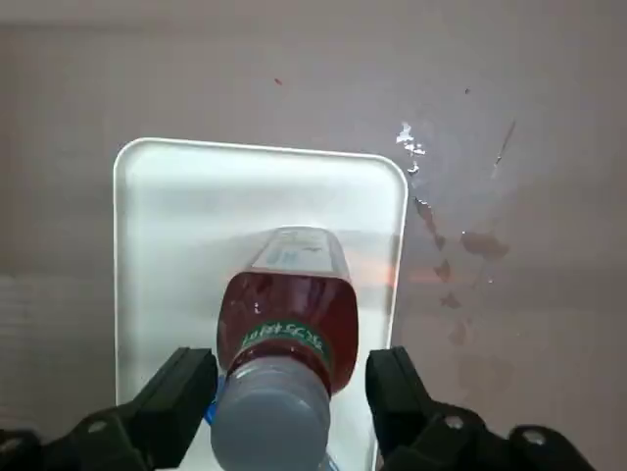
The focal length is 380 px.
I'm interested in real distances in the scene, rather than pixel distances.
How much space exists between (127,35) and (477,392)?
0.474 metres

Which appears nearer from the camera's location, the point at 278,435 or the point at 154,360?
the point at 278,435

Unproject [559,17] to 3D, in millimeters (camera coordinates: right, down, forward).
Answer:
(212, -193, 327)

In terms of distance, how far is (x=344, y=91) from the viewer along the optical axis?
0.338 m

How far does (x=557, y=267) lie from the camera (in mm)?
363

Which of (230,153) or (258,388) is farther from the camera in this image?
(230,153)

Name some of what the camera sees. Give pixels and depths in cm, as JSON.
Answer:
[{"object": "cap", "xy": [269, 418], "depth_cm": 11.9}, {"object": "tray", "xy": [177, 226], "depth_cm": 35.6}]

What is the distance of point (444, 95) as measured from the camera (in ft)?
1.109

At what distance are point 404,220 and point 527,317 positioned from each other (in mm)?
159

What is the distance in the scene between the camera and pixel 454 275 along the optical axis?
0.365 metres

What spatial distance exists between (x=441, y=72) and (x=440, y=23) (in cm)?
4.1

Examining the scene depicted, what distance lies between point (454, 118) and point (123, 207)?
315 mm

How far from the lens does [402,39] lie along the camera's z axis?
33.0 centimetres

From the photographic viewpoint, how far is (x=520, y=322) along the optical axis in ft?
1.222

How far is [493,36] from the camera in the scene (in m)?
0.330

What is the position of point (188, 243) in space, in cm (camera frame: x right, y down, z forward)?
(-12.1, 0.4, 35.9)

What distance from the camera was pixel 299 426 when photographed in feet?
0.392

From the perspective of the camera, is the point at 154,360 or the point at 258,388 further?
the point at 154,360
